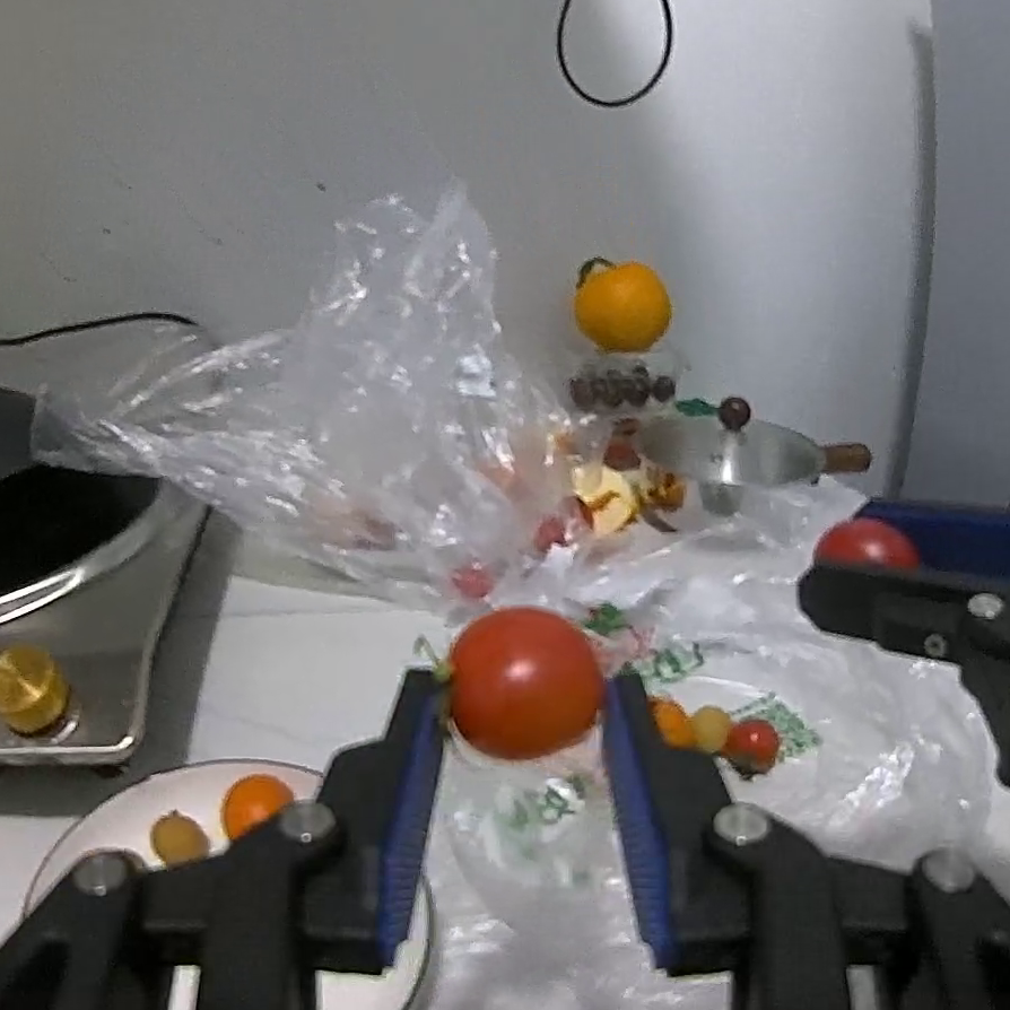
**Calling sorted(objects, key=lambda o: o.y) on pixel coordinates with y pointing down, which is last, the red tomato at (524, 690) or the orange at (619, 303)?
A. the orange B. the red tomato**
B.

**If both were equally far from the lens, would the red tomato at (524, 690) block less of the view behind it than the orange at (619, 303)?
A. no B. yes**
B.

